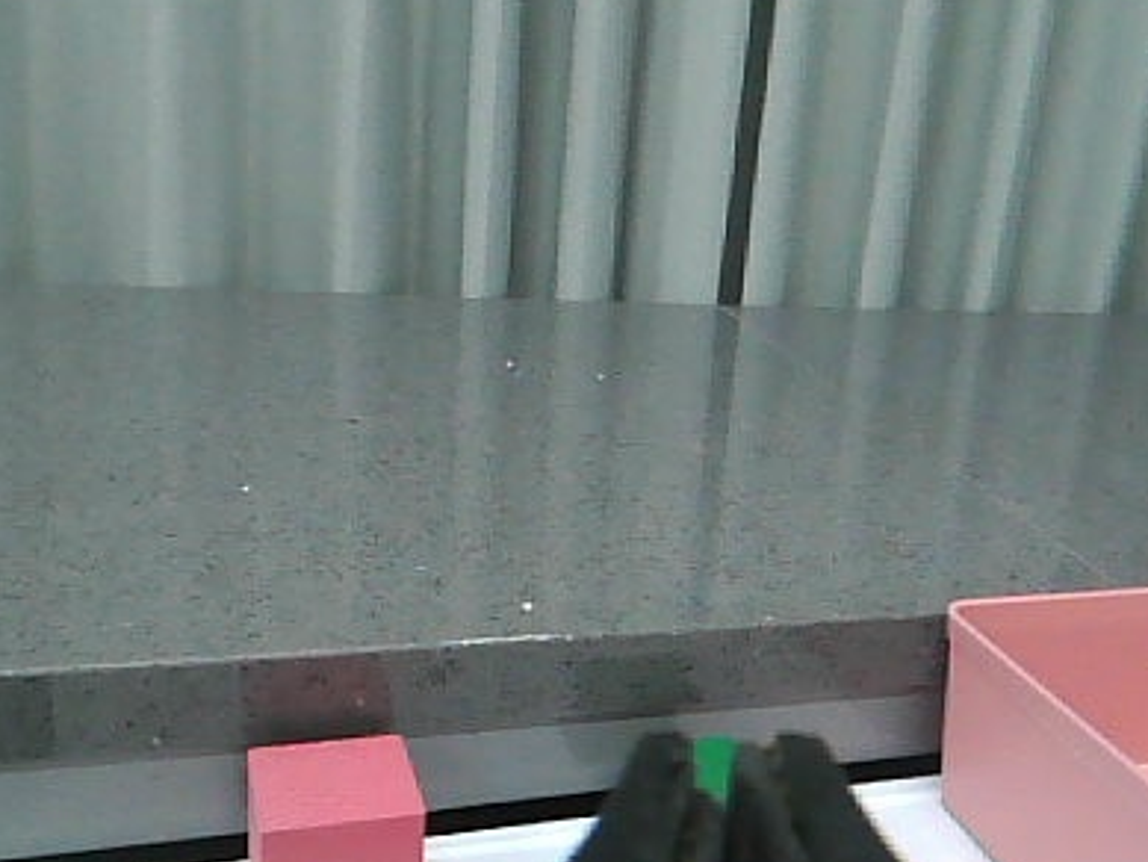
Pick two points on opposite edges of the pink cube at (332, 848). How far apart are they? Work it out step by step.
Physical span ≈ 6.1 cm
Opposite edges: (252, 857), (422, 840)
Span in pixels = √((422 − 252)² + (857 − 840)²) = 171 px
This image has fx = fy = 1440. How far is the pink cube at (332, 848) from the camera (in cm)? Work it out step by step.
Distance from the camera = focal length × physical span / span in pixels = 1440 × 6.1 / 171 = 51.4 cm
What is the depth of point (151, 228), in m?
1.083
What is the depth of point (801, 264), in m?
1.297
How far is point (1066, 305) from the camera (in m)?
1.417
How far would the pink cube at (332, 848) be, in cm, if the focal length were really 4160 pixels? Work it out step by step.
Distance from the camera = focal length × physical span / span in pixels = 4160 × 6.1 / 171 = 148.4 cm
